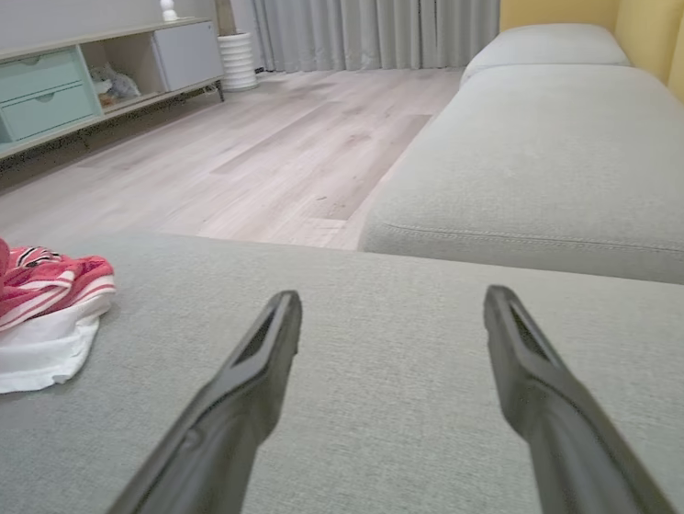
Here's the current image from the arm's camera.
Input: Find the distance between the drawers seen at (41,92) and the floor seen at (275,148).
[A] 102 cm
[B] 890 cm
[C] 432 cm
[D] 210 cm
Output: A
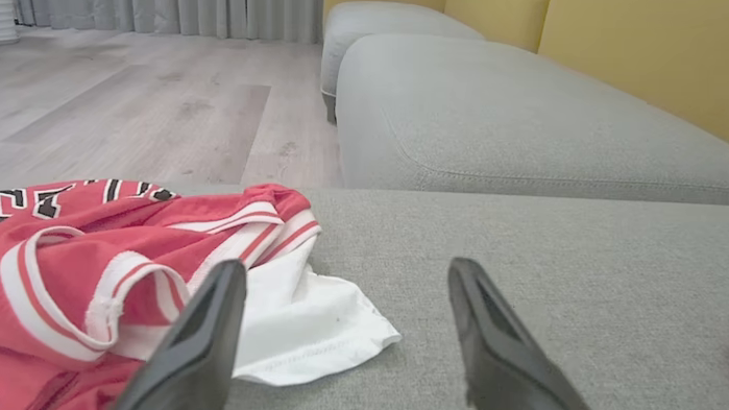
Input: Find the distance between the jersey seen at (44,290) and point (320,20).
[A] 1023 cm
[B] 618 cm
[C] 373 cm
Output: C
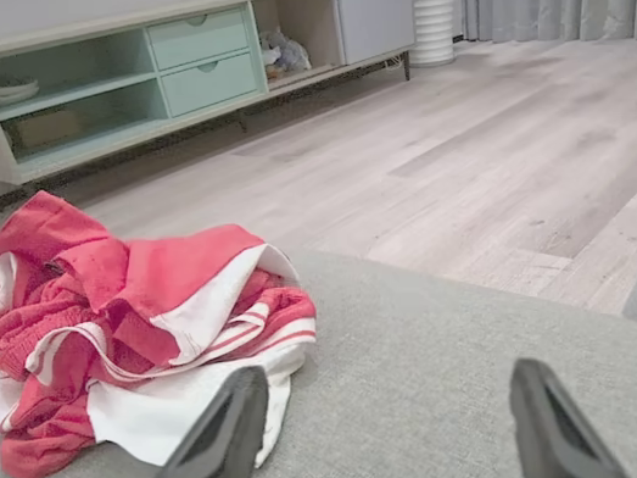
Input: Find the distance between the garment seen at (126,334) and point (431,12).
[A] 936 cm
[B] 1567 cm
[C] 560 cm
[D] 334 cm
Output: D
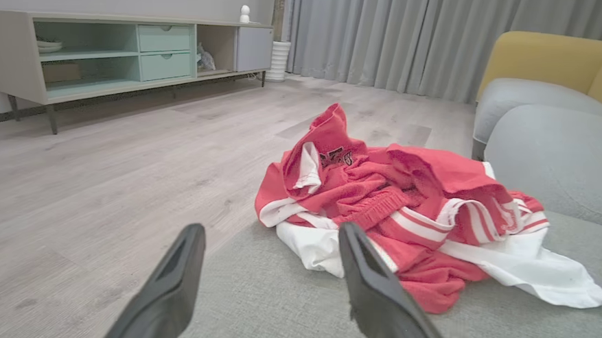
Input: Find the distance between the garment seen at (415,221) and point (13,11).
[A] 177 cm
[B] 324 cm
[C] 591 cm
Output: A
